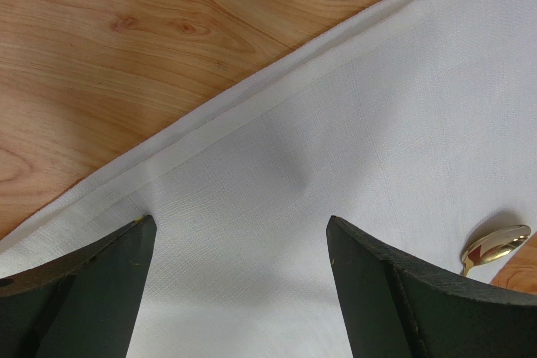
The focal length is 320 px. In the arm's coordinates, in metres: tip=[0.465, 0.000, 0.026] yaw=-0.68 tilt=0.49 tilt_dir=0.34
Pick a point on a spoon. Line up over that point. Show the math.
Spoon: pixel (494, 245)
Going straight down, the gripper lands at: (233, 209)
Gap right in the image ≈ 0.184 m
Gap up in the image ≈ -0.054 m
Image right, in the arm's axes = (cos(yaw), sin(yaw)) = (cos(-0.68), sin(-0.68)) = (0.778, -0.629)
Image up, in the arm's axes = (-sin(yaw), cos(yaw)) = (0.629, 0.778)
Move = gap right × image right + gap up × image up = 0.184 × (0.778, -0.629) + (-0.054) × (0.629, 0.778) = (0.109, -0.158) m
New position = tip + move = (0.465, 0.000) + (0.109, -0.158) = (0.574, -0.158) m
Distance to move = √(0.109² + (-0.158)²) = 0.192 m
Lined up already (within 0.02 m)? 0.192 ≥ 0.02, so no
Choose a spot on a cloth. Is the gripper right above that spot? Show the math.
Cloth: pixel (386, 132)
Going straight down, the gripper lands at: (233, 209)
Gap right in the image ≈ 0.078 m
Gap up in the image ≈ 0.034 m
Image right, in the arm's axes = (cos(yaw), sin(yaw)) = (cos(-0.68), sin(-0.68)) = (0.778, -0.629)
Image up, in the arm's axes = (-sin(yaw), cos(yaw)) = (0.629, 0.778)
Move = gap right × image right + gap up × image up = 0.078 × (0.778, -0.629) + 0.034 × (0.629, 0.778) = (0.082, -0.023) m
New position = tip + move = (0.465, 0.000) + (0.082, -0.023) = (0.547, -0.023) m
Distance to move = √(0.082² + (-0.023)²) = 0.085 m
Lined up (within 0.02 m)? 0.085 ≥ 0.02, so no
